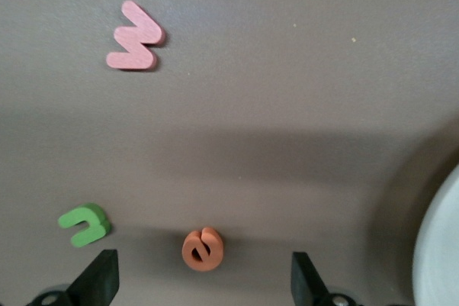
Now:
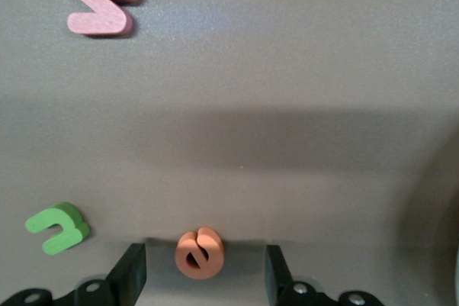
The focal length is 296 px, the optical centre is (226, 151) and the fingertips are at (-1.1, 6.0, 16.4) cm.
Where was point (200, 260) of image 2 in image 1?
[203, 255]
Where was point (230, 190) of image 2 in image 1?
[230, 196]
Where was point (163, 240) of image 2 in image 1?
[172, 237]
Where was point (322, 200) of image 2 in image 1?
[305, 206]
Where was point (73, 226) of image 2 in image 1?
[98, 223]
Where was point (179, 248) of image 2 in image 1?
[186, 244]
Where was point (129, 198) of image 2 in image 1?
[146, 200]
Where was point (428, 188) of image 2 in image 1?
[391, 199]
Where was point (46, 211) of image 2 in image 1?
[76, 210]
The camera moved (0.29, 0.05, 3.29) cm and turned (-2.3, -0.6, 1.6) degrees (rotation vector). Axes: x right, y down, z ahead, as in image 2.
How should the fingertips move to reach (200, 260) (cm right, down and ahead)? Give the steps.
Match in image 1: (203, 255)
Lens distortion: small
Without the rotation = (203, 255) rotated by (2.3, 0.6, -1.6) degrees = (209, 242)
Disparity in y = 242 - 260 = -18 px
Pixels from centre = 242 - 151 = 91 px
Depth = (focal length * move down - pixels from centre * move ahead) / disparity = (296 * 0.05 - 91 * 3.29) / (-18) = (14.8 - 299.39) / (-18) = -284.59 / (-18) = 15.8 cm
Right of the camera = (x - centre x) * depth / focal length = (200 - 226) * 15.8 / 296 = -1.4 cm
Down from the camera = (y - centre y) * depth / focal length = (260 - 151) * 15.8 / 296 = 5.8 cm
Offset = (right, down, depth) - fingertips = (-1.4, 5.8, 15.8) - (-1.1, 6.0, 16.4) = (-0.3, -0.2, -0.6) cm
If I closed now, would that point be between the fingertips? yes
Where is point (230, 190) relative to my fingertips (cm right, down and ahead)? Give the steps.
Match in image 1: (230, 196)
Lens distortion: small
Without the rotation = (230, 196) rotated by (2.3, 0.6, -1.6) degrees = (234, 184)
Disparity in y = 184 - 190 = -6 px, too small to triangulate
Depth ≈ 14.9 cm
Right of the camera = (x - centre x) * depth / focal length = (230 - 226) * 14.9 / 296 = 0.2 cm
Down from the camera = (y - centre y) * depth / focal length = (190 - 151) * 14.9 / 296 = 2.0 cm
Offset = (right, down, depth) - fingertips = (0.2, 2.0, 14.9) - (-1.1, 6.0, 16.4) = (1.3, -4.0, -1.5) cm
If I closed now, would that point be between the fingertips? no
